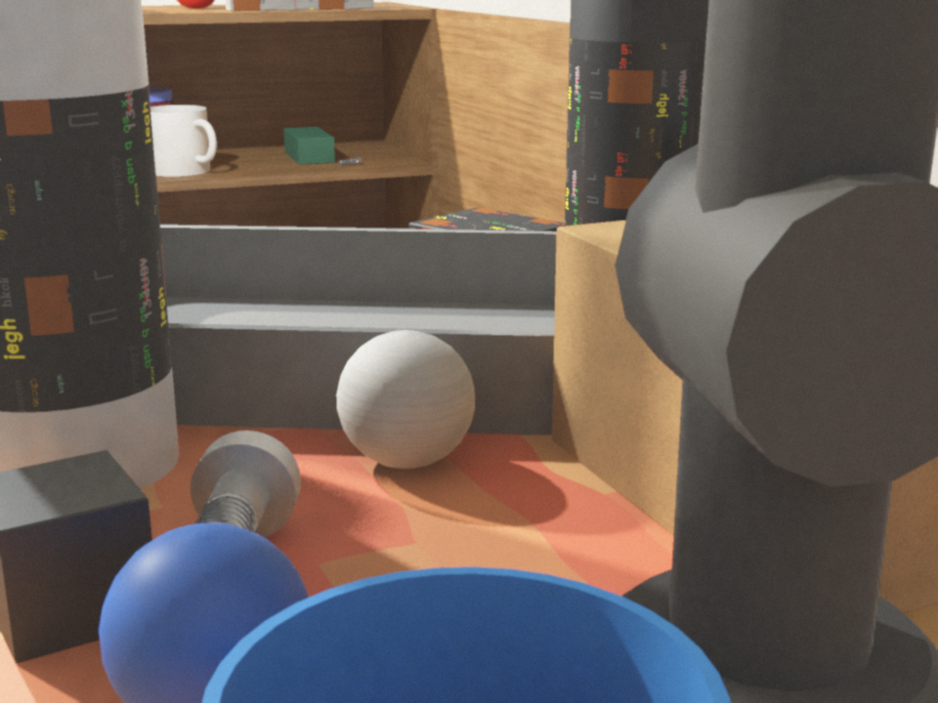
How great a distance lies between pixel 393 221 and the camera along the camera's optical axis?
197.9cm

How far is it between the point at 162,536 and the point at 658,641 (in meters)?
0.151

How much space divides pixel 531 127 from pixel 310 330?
0.985 m

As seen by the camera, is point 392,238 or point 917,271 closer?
point 917,271

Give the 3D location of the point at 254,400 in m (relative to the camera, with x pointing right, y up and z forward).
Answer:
(-0.096, -0.022, 0.541)

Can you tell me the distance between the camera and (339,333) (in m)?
0.527

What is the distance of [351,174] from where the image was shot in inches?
67.46

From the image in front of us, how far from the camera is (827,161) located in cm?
25.1

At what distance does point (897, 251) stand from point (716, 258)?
0.119 ft

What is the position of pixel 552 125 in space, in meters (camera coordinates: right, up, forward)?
(0.098, 0.265, 1.416)

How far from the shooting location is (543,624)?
25.3cm

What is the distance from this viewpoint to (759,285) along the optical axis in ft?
0.797

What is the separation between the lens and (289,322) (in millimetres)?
687

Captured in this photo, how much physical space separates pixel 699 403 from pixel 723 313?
4.1 cm

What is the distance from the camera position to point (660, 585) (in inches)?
13.35

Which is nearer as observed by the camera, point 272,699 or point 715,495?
point 272,699

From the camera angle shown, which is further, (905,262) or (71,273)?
(71,273)
